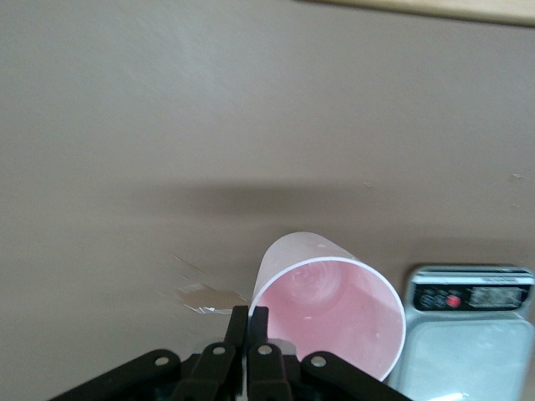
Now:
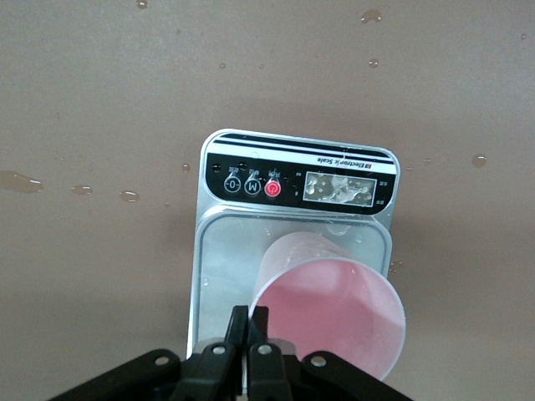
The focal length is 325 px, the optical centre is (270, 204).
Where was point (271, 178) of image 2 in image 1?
[452, 294]
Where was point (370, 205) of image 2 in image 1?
[516, 305]
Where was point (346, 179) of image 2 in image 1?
[499, 289]
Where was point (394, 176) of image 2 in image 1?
[530, 285]
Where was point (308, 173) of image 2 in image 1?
[474, 288]
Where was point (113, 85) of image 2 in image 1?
[342, 237]
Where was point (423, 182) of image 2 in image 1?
out of view
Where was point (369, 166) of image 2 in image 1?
[515, 280]
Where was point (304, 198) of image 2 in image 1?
[472, 305]
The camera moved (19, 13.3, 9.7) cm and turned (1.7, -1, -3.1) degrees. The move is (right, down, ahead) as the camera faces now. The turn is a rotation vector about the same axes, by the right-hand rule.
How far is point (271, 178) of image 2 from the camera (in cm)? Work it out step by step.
In image 1: (452, 294)
Lens distortion: small
Corrected for the turn = (452, 294) rotated by (-1.7, 1, 3.1) degrees = (456, 316)
Disparity in x = 456 - 271 = 185 px
Pixels from centre = 456 - 270 = 186 px
Depth = (focal length * move right - pixels from centre * move ahead) / disparity = (325 * 19 - 186 * 9.7) / 185 = (6175 - 1804.2) / 185 = 4370.8 / 185 = 23.6 cm
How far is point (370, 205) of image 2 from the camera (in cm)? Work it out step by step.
In image 1: (516, 305)
Lens distortion: small
Corrected for the turn = (516, 305) rotated by (-1.7, 1, 3.1) degrees = (521, 331)
Disparity in x = 521 - 370 = 151 px
Pixels from centre = 521 - 270 = 251 px
Depth = (focal length * move right - pixels from centre * move ahead) / disparity = (325 * 19 - 251 * 9.7) / 151 = (6175 - 2434.7) / 151 = 3740.3 / 151 = 24.8 cm
